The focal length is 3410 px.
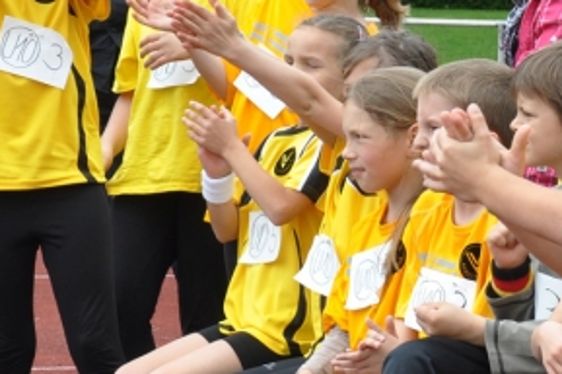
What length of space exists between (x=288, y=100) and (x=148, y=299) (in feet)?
4.25

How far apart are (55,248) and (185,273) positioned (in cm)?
103

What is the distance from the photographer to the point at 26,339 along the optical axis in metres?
8.99

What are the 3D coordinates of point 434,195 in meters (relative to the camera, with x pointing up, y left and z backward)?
(-0.02, -0.36, -7.91)

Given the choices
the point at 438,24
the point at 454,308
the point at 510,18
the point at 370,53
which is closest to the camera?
the point at 454,308

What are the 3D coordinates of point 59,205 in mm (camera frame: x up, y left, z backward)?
(-49, 582, -8950)

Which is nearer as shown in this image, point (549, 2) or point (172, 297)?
point (549, 2)

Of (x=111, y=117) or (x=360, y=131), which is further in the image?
(x=111, y=117)

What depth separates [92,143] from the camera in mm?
9181

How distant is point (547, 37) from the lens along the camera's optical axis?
10099 mm

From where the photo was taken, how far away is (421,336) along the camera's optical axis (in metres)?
7.62

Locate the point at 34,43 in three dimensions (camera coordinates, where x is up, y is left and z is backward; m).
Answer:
(0.38, 0.66, -9.08)

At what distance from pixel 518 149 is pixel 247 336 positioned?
250 cm

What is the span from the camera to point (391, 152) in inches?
312

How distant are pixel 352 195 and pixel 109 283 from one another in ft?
3.10

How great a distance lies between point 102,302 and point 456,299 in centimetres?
169

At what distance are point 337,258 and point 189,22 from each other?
0.71 metres

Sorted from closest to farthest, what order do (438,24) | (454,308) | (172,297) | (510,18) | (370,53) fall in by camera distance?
(454,308) → (370,53) → (510,18) → (172,297) → (438,24)

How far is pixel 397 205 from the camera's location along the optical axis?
8106 mm

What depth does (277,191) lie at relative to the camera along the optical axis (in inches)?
342

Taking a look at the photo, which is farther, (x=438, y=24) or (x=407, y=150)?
(x=438, y=24)

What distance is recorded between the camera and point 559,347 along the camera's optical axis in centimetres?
674

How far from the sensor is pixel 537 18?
10.2 meters
